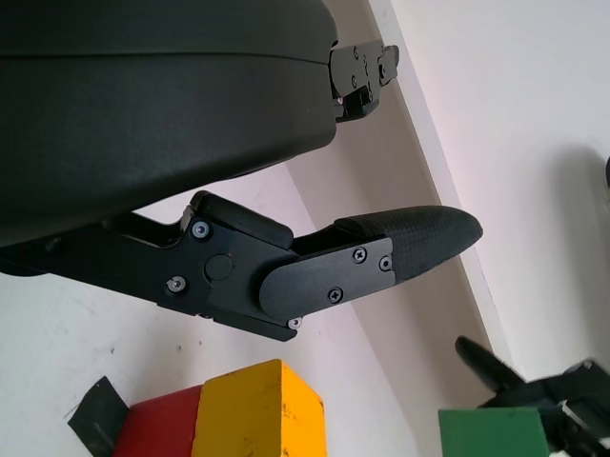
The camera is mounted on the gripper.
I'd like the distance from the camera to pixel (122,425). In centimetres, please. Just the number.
18.2
